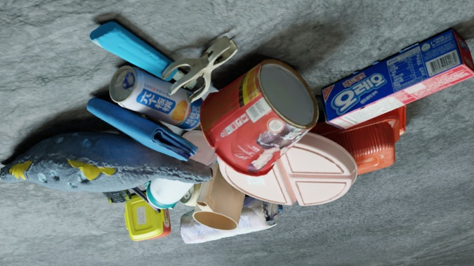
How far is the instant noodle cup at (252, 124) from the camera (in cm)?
86.9
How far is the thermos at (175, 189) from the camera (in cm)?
111.5
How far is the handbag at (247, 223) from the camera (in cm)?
133.7
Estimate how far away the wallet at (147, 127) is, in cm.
88.6
